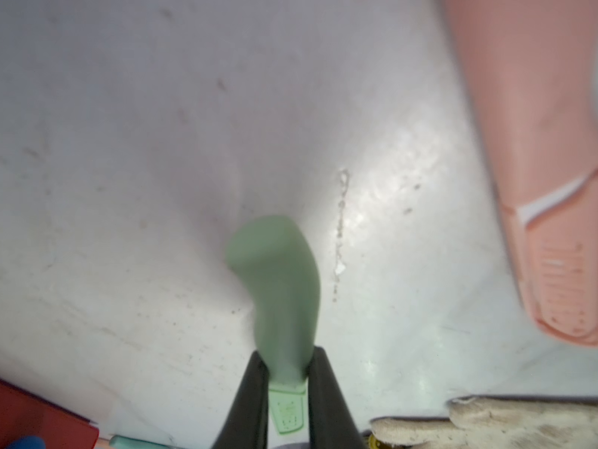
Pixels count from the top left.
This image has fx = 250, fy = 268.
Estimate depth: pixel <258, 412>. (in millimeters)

That's 67 millimeters.

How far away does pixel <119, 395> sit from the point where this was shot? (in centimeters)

Roughly 20.4 centimeters from the viewpoint.

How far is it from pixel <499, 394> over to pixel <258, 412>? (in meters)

About 0.155 meters, straight-line.

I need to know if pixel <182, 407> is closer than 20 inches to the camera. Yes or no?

Yes

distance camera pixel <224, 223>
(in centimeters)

Somewhere near 7.6 centimeters.

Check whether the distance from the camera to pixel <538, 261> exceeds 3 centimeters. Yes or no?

Yes

